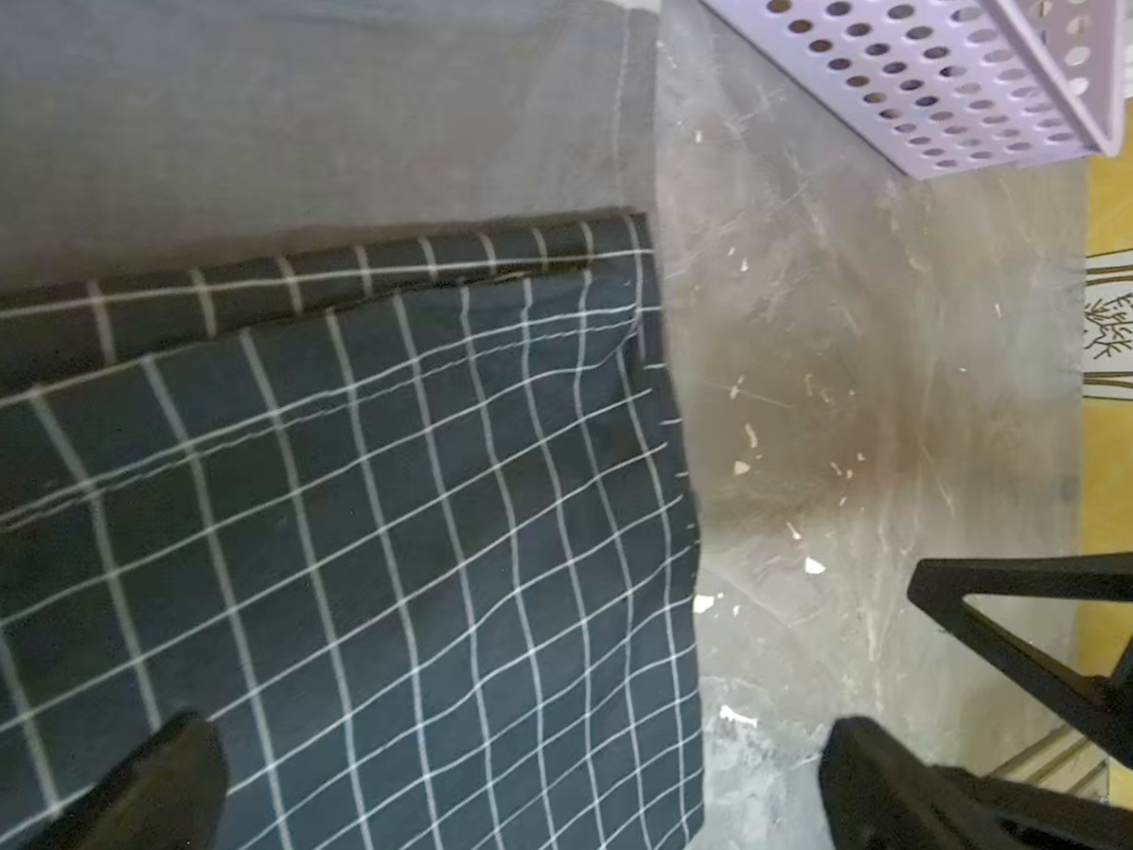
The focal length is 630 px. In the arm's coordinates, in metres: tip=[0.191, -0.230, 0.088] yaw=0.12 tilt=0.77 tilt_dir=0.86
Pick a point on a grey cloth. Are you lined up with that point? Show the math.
Grey cloth: pixel (92, 88)
Where the gripper would land if lowered straight down: (360, 633)
Error right in the picture: about -0.052 m
Error up in the picture: about 0.104 m
Picture right, in the arm's axes = (cos(yaw), sin(yaw)) = (cos(0.12), sin(0.12)) = (0.993, 0.120)
Picture up, in the arm's axes = (-sin(yaw), cos(yaw)) = (-0.120, 0.993)
Move = error right * picture right + error up * picture up = -0.052 * (0.993, 0.120) + 0.104 * (-0.120, 0.993) = (-0.064, 0.097) m
Goal = tip + move = (0.191, -0.230) + (-0.064, 0.097) = (0.127, -0.133) m
Distance to move = sqrt((-0.064)^2 + 0.097^2) = 0.116 m
Lined up (within 0.02 m)? 0.116 >= 0.02, so no
